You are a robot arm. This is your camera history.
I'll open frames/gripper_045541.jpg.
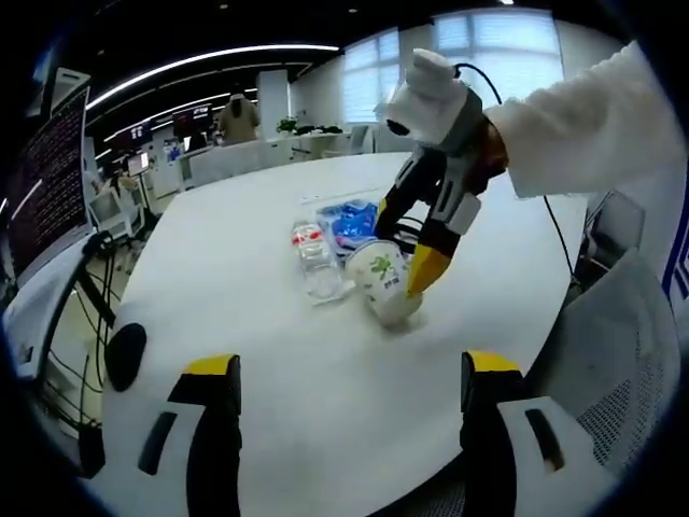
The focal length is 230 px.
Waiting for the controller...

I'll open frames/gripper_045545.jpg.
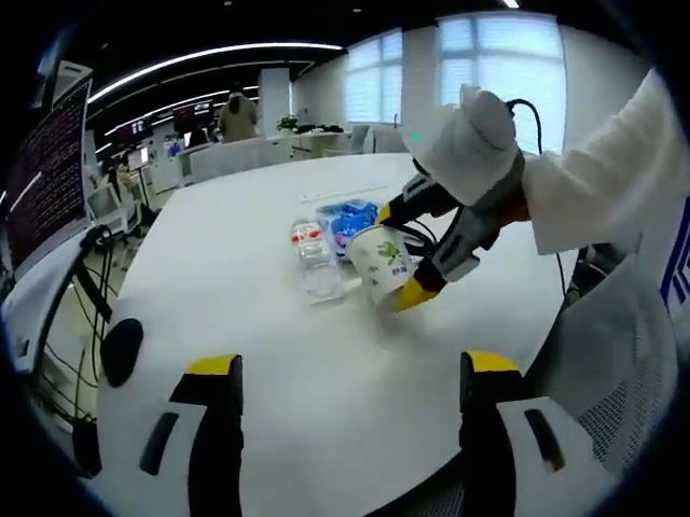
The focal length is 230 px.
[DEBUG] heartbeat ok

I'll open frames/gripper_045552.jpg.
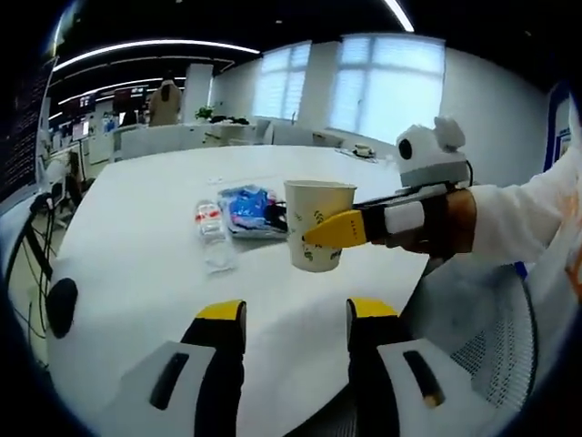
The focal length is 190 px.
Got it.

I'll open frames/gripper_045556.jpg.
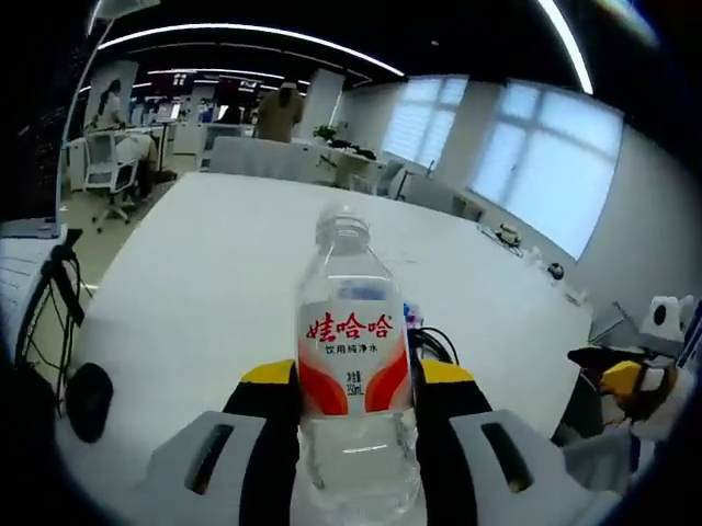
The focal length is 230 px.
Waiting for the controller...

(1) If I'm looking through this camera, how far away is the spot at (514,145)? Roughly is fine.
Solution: 2018 millimeters.
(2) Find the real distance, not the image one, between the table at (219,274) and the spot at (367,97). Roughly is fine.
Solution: 6110 millimeters.
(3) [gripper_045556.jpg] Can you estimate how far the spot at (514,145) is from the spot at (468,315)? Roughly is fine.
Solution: 2677 millimeters.
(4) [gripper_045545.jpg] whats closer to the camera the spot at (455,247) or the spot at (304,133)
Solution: The spot at (455,247).
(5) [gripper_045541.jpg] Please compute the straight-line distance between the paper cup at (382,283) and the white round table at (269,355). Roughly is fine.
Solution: 143 millimeters.
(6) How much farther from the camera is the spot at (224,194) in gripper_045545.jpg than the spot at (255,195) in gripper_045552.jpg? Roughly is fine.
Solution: 227 millimeters.
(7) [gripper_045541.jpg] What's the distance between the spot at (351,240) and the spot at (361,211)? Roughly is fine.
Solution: 97 millimeters.
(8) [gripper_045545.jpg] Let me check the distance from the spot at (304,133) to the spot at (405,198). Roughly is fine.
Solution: 3633 millimeters.
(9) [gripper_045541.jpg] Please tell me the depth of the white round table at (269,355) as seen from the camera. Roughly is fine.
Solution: 213 millimeters.
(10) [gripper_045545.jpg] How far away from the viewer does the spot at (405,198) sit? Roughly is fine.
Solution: 237 millimeters.
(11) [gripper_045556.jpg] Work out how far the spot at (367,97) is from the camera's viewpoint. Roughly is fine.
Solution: 4798 millimeters.
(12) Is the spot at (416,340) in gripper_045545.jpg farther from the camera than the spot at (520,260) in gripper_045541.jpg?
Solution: Nope.
